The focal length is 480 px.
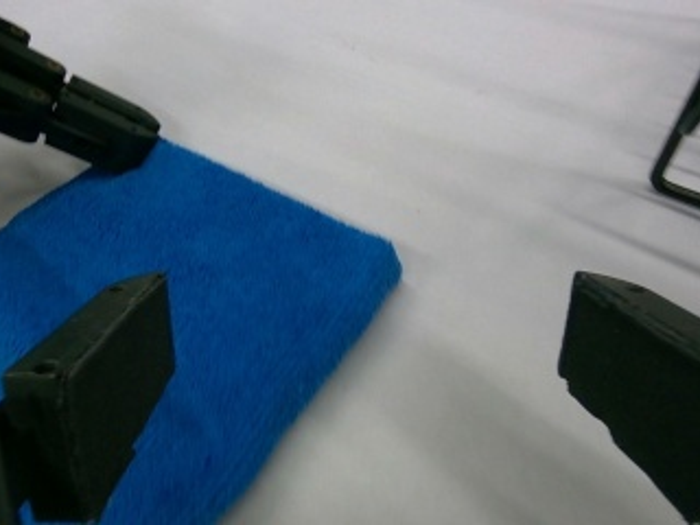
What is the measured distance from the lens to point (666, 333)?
0.07 m

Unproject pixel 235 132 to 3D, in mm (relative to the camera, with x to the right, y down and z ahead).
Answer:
(-55, -62, 222)

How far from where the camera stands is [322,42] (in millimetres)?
253

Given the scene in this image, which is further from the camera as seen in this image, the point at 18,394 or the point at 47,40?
the point at 47,40

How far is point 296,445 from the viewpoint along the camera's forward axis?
0.455 ft

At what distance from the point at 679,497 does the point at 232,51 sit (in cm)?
27.0

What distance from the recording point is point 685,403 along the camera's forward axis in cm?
7.0

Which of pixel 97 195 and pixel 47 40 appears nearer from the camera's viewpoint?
pixel 97 195

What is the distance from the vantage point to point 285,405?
0.452 feet

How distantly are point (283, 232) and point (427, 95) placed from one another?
0.325ft

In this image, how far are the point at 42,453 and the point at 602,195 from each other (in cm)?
17.9

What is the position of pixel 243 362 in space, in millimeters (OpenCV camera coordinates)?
(-32, 30, 144)

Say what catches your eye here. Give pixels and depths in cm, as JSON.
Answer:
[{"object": "cloth", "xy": [222, 287], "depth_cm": 16.1}]

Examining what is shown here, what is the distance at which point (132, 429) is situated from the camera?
0.251 feet

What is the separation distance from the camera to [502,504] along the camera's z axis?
124 millimetres

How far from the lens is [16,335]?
14.2 centimetres

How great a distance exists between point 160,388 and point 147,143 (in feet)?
0.47

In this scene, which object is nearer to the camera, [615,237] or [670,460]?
[670,460]
